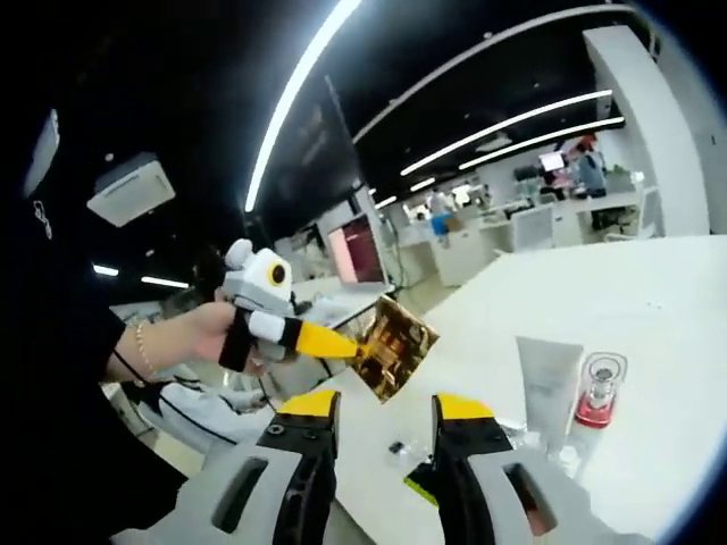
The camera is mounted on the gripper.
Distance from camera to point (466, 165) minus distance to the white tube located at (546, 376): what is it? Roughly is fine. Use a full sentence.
Behind the white tube located at (546, 376), at a greater camera distance, sits point (466, 165), by 449 cm.
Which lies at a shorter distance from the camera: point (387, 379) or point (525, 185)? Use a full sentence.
Of point (387, 379) and point (525, 185), the lower depth value goes to point (387, 379).
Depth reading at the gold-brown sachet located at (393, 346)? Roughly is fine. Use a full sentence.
Measured from the camera, the gold-brown sachet located at (393, 346) is 17 cm away.
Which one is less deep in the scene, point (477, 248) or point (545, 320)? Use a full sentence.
Of point (477, 248) and point (545, 320), the lower depth value goes to point (545, 320).
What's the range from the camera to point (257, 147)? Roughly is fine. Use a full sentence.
Measured from the camera, point (257, 147) is 245 cm away.
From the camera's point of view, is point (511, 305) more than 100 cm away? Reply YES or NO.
NO
